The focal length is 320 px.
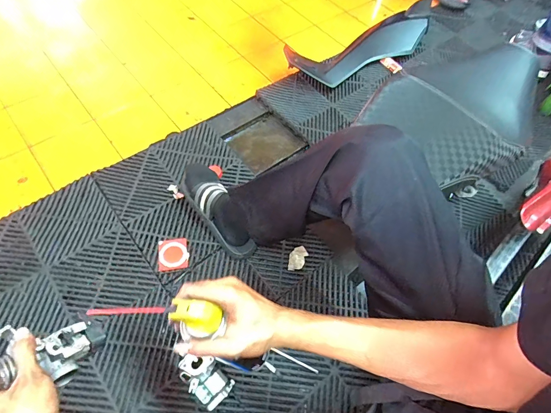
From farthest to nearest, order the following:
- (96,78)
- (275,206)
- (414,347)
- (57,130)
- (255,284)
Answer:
(96,78), (57,130), (255,284), (275,206), (414,347)

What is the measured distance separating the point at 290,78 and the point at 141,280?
88.1 centimetres

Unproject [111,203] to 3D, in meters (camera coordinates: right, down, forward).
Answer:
(-0.455, -0.008, 0.899)

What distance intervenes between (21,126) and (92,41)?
1.838 ft

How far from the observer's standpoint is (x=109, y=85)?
1121 millimetres

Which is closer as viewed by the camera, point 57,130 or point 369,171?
point 369,171

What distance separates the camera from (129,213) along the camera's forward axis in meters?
0.894

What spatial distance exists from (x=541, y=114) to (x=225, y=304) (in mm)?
1430

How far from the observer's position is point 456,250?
0.426m

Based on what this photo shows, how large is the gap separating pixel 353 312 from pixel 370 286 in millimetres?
355

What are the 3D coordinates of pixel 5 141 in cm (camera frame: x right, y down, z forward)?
(-82.4, -19.9, 98.5)

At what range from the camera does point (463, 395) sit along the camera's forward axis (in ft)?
1.189

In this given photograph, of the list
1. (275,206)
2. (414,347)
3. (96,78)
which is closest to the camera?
(414,347)

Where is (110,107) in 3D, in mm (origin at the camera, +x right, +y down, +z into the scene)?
(-549, -330, 1075)

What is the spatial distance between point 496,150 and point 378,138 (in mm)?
351

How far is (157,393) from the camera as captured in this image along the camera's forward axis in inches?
27.19

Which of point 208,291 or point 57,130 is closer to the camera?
point 208,291

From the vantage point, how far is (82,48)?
1338 mm

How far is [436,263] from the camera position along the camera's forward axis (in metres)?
0.425

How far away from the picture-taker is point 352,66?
125.3 cm

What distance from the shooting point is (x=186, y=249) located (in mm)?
857

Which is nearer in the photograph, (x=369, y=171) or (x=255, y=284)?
(x=369, y=171)

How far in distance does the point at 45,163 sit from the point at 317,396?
0.980 m
